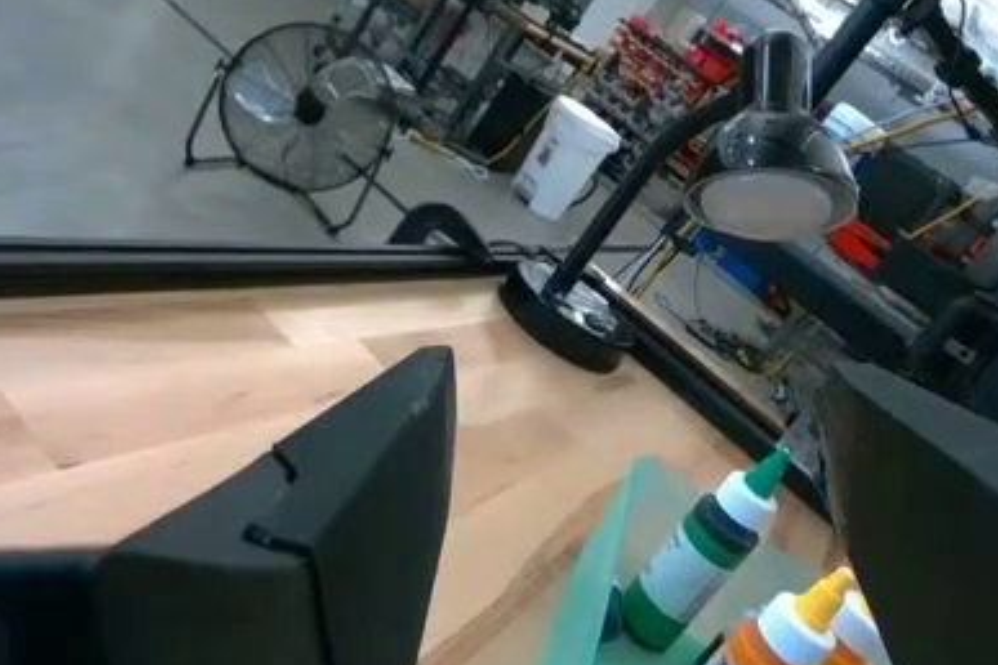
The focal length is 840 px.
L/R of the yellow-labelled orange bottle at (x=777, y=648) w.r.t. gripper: right
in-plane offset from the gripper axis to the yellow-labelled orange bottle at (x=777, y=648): right by 7 cm, then down by 21 cm
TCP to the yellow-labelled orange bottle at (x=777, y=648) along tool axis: 16 cm
